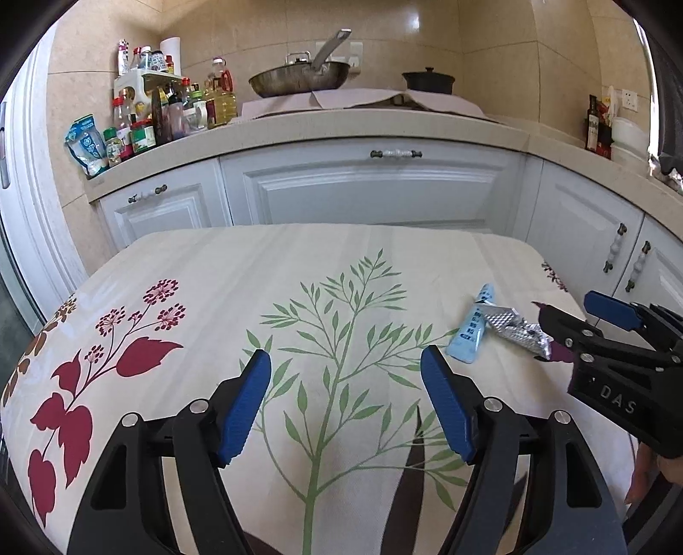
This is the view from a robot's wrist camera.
(1) what depth is the spot at pixel [406, 236] at
Use inches.
Solution: ~13.8 inches
(2) In this picture, how far from the camera is the spot at pixel [330, 180], in inches?
Solution: ~21.4 inches
(3) depth from camera for the wok at [299, 79]
Use inches.
Solution: ~21.0 inches
(4) Give me the depth of the dark lidded pot at [429, 80]. Use inches.
Solution: ~24.1 inches
(5) Find the distance between the worktop at [205, 273] and the camera. Use inches.
Solution: ~11.8 inches
(6) Am I right that the spot at pixel [205, 280] is closer to the camera than the beige counter at [363, 122], or not?
Solution: Yep
(7) What distance is there between the wok at [299, 79] and the worktop at [205, 273], in inches?
Solution: ~23.3 inches
